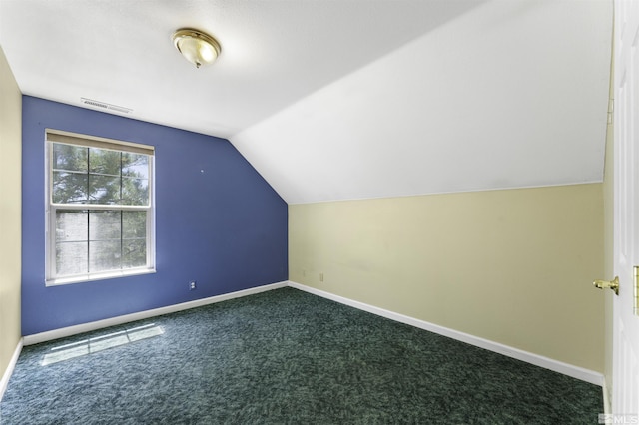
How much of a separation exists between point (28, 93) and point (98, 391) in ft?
9.36

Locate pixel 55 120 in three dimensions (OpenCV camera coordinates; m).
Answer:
(-2.76, -0.96, 2.88)

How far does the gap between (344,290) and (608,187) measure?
9.75 feet

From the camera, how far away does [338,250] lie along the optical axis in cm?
411

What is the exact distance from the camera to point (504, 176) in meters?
2.46

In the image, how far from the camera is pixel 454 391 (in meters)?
1.99

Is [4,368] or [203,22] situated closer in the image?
[203,22]

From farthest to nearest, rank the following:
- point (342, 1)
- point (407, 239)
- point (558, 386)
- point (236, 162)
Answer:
point (236, 162)
point (407, 239)
point (558, 386)
point (342, 1)

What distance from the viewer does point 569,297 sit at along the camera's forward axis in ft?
7.18

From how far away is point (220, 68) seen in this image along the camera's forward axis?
89.2 inches

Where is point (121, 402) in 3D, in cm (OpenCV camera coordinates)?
(-137, 132, 191)

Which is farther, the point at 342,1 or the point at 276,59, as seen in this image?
the point at 276,59

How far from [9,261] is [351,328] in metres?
3.14

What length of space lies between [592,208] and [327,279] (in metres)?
3.10

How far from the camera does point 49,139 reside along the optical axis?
2869 mm

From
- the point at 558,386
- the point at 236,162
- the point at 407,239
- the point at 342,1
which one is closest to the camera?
the point at 342,1

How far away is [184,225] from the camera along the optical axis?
3764mm

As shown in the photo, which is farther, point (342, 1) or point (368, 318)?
point (368, 318)

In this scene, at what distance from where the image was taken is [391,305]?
3.42 metres

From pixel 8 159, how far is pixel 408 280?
388 cm

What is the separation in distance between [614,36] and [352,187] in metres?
2.56

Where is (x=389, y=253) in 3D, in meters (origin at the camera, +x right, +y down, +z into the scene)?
(0.88, 0.52, 3.45)

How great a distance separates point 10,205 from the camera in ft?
7.46
